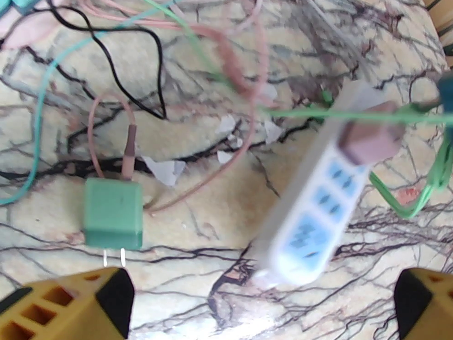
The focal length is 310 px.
Q: Looking at a see-through print of this image from behind, is the white power strip at (297, 241) to the right or left of the pink round socket at (36, 26)?
A: left
Q: If this photo were turned upside down, which would then appear higher in it: the white power strip at (297, 241) or the pink round socket at (36, 26)?
A: the white power strip
Q: Seen from the wrist camera, if the arm fetches the pink round socket at (36, 26) and brings it back to the gripper's starting point, is the trip back a move to the left?
A: no
Q: If you read the image row by row starting at the bottom edge, which of the pink round socket at (36, 26) or the white power strip at (297, 241) comes up first?
A: the white power strip
Q: Should a planner that only sees the left half of the picture be able to grasp the white power strip at (297, 241)?
A: no
